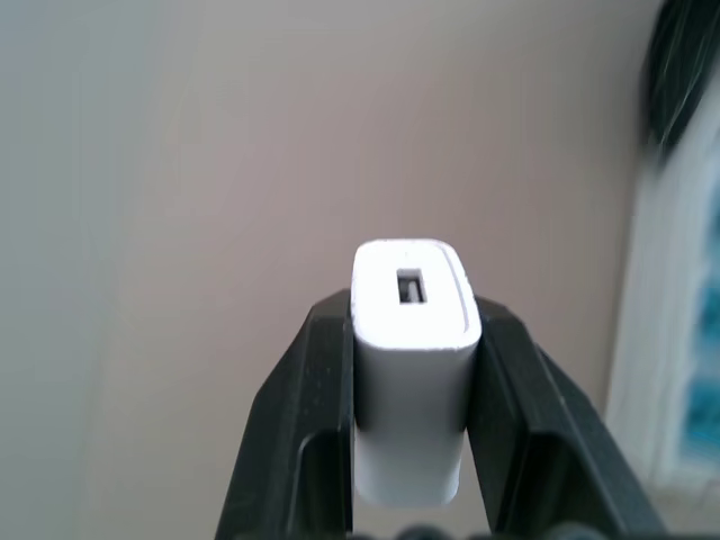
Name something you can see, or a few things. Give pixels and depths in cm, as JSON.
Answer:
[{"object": "charger", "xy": [413, 372], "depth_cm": 7.5}]

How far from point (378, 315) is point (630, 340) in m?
0.193

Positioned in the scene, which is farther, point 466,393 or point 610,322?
point 610,322

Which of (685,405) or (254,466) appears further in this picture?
(685,405)

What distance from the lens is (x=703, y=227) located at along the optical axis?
188 millimetres

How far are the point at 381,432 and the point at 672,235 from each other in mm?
186

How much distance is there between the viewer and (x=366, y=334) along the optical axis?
7.5 centimetres

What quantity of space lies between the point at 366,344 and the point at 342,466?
2.0 cm

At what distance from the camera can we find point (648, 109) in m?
0.220

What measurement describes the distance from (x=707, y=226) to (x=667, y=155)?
41 mm

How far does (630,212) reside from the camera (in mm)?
226

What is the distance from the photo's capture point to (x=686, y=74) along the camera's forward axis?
0.627ft

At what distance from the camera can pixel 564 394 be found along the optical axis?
6.4cm

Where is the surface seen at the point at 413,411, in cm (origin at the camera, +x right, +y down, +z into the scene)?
(1.0, 2.5, 8.0)

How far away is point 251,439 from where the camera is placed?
62 mm

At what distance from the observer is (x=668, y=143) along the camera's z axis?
0.204 m

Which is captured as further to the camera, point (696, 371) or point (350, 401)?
point (696, 371)

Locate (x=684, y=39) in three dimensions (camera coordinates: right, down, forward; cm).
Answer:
(14.3, -10.2, 19.1)
